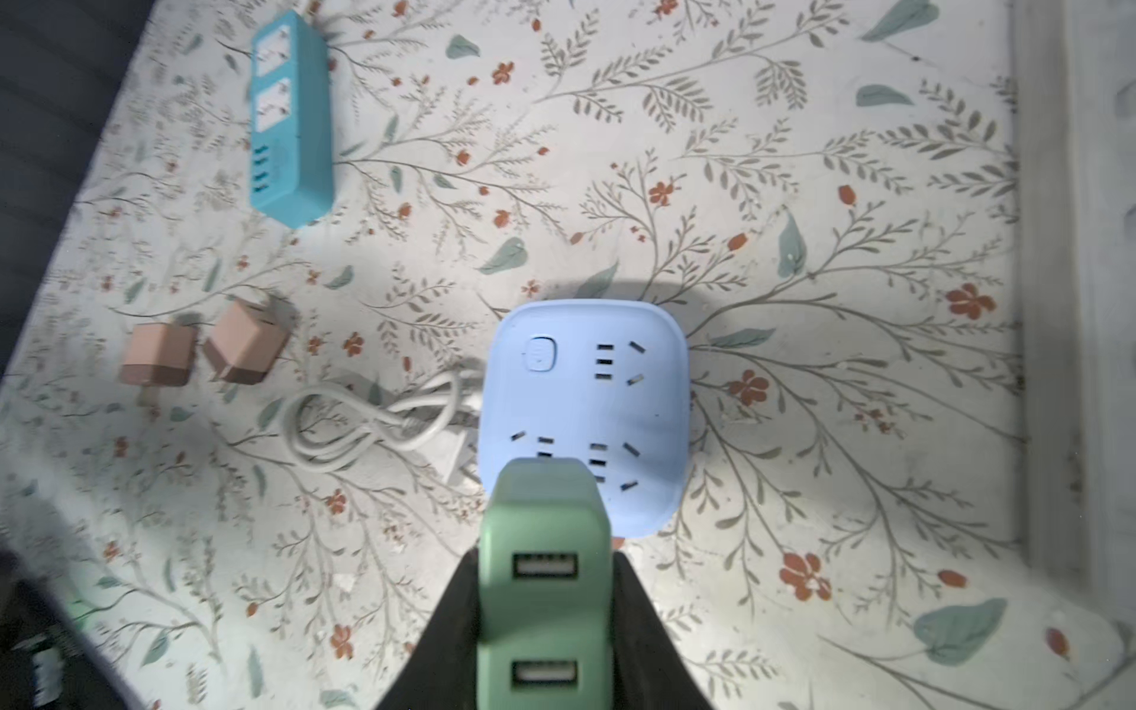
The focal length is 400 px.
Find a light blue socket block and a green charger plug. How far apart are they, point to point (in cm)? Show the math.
Light blue socket block: at (613, 420), depth ≈ 17.6 cm
Green charger plug: at (546, 667), depth ≈ 7.3 cm
Gap across the image ≈ 3.8 cm
Depth gap = 17.6 − 7.3 = 10.3 cm
Distance = √(gap across the image² + depth gap²) = √(3.8² + 10.3²) = 11.0 cm
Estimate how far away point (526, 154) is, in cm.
25.3
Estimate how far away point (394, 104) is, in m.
0.30
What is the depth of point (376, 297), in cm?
27.4
